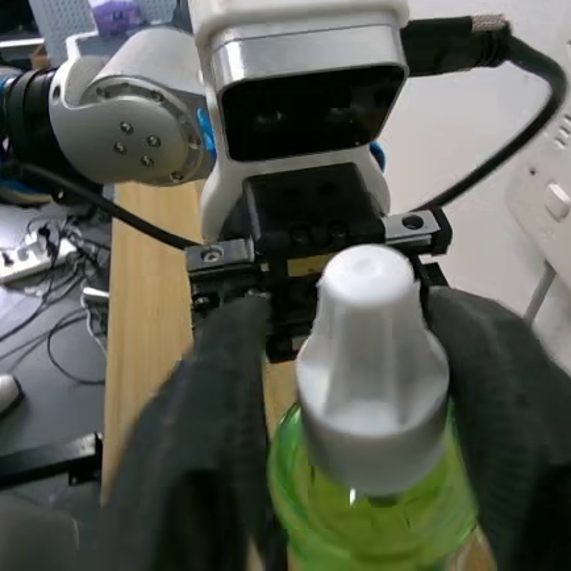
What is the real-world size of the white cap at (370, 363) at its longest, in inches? 1.7 in.
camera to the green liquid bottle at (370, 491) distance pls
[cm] 9.1 cm.
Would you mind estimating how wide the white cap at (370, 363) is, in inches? 1.0 in.
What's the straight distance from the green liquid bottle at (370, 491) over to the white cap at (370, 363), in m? 0.026 m.
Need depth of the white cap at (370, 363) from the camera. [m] 0.082 m.
